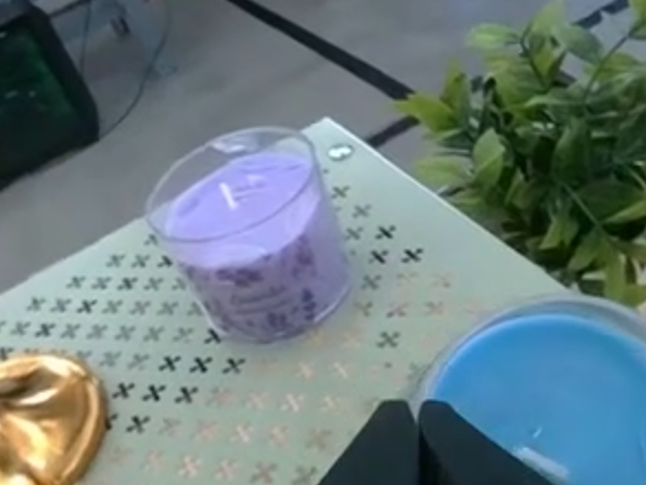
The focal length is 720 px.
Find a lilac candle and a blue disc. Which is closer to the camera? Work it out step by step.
Lilac candle: pixel (241, 217), depth ≈ 20.2 cm
Blue disc: pixel (554, 382), depth ≈ 13.0 cm
Compare the depths: 13.0 < 20.2
Closer: blue disc
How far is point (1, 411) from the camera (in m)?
0.21
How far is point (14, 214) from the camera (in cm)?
263.0
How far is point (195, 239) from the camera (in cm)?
20.2
